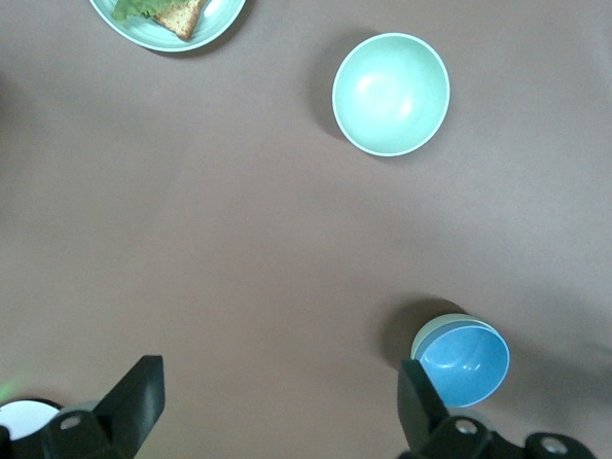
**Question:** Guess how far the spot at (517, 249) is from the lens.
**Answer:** 57.2 centimetres

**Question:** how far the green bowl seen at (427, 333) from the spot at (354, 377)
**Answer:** 15.1 centimetres

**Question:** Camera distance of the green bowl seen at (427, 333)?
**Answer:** 55.1 centimetres

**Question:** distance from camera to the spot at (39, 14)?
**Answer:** 47.4 centimetres

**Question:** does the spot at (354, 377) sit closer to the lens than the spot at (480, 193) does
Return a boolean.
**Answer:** false

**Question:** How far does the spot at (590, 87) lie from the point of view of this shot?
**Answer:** 50.9 centimetres

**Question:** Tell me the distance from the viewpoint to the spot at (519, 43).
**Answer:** 49.2 centimetres

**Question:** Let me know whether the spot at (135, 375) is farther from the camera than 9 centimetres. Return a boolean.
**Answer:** true

